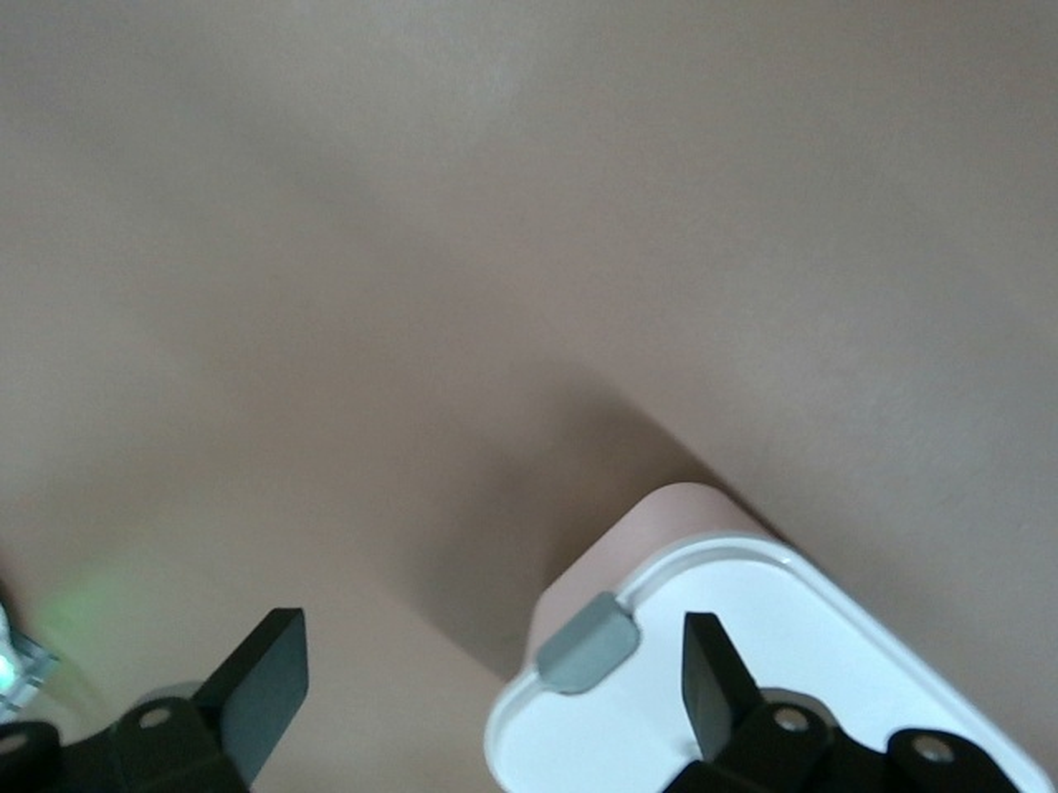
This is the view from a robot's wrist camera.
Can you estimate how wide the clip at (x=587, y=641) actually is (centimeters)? 3.6 cm.
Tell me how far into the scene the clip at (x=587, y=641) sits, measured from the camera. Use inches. 14.1 in.
